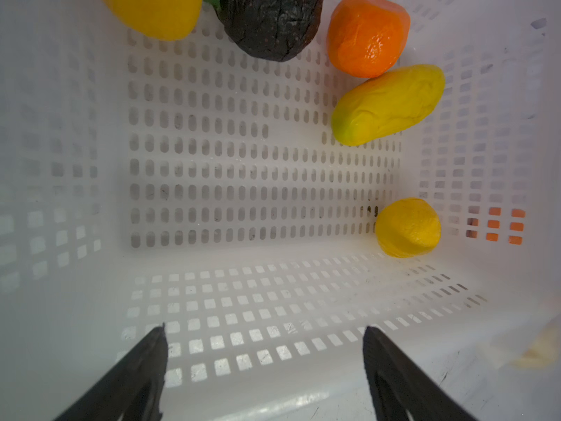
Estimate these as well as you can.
Where along the depth axis is point 522,111, counting from the camera?
=> around 199 mm
Is point 237,150 nearer than 300 mm to the camera or not? (Y/N)
=> Y
how far away is point 216,190 from the camera in this shot
=> around 184 mm
